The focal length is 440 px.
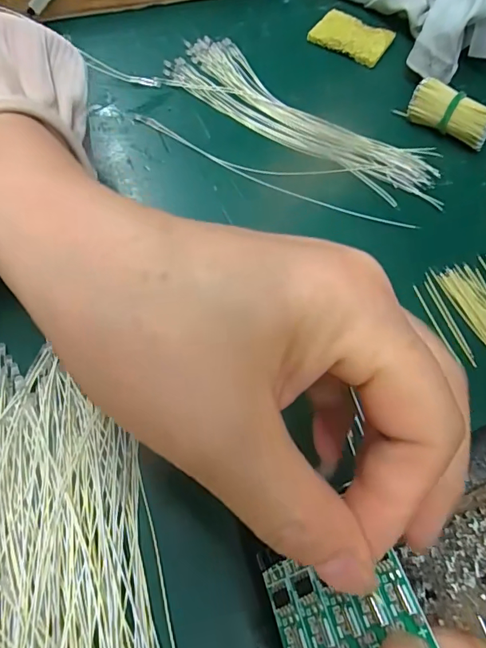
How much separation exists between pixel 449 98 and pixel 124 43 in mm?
226

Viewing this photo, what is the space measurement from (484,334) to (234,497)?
173 millimetres

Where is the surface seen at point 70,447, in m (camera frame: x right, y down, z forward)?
(-0.073, 0.051, 0.188)

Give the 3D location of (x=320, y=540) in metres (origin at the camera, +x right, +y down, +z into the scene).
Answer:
(0.018, 0.049, 0.104)

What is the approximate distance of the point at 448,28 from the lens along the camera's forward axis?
261 mm

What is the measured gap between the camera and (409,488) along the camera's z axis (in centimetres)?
10.7

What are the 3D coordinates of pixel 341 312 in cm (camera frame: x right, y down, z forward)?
(2.2, -0.3, 9.7)

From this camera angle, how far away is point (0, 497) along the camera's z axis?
0.177 m

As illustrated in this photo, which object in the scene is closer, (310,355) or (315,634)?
(310,355)

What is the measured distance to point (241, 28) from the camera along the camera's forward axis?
0.317m

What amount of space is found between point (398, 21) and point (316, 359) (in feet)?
1.110

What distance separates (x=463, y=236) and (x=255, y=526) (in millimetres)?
206

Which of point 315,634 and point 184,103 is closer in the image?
point 315,634

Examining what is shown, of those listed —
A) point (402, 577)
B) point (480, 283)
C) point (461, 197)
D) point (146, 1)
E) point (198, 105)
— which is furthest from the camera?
point (146, 1)

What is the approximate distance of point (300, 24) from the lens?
318mm

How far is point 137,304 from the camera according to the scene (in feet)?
0.313

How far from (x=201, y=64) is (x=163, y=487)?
268mm

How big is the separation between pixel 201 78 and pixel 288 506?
10.88 inches

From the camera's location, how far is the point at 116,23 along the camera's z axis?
1.031 ft

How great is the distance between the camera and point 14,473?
0.599ft

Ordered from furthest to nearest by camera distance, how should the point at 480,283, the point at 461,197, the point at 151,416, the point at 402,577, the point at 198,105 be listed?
the point at 198,105, the point at 461,197, the point at 480,283, the point at 402,577, the point at 151,416

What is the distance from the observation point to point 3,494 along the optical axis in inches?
7.00
